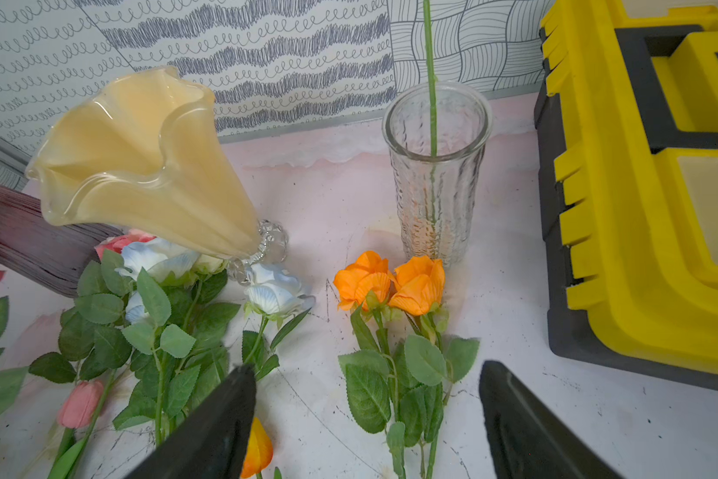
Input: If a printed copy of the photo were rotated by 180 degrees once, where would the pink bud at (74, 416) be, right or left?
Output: Right.
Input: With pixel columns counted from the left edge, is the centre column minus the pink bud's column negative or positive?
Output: Positive.
